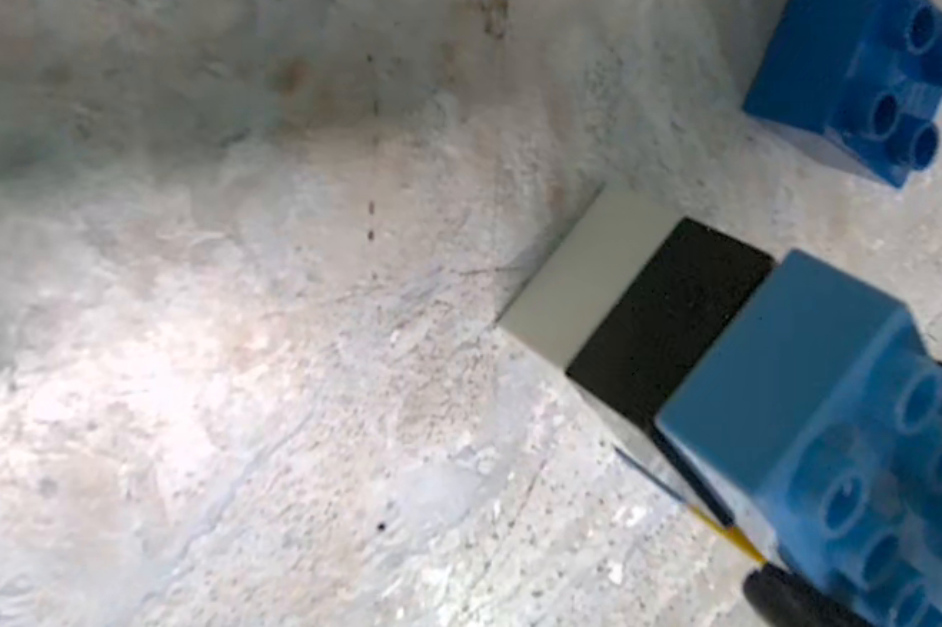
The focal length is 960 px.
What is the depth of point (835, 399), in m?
0.129
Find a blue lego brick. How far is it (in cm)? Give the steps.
Pixel: (869, 57)
Edge pixels: (776, 28), (940, 99)
Span in the image = √((940 - 776)² + (99 - 28)²) = 179 px
Real span ≈ 3.5 cm
Depth = focal length × real span / span in the image = 960 × 3.5 / 179 = 18.8 cm
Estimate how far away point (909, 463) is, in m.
0.136
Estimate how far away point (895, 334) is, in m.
0.131
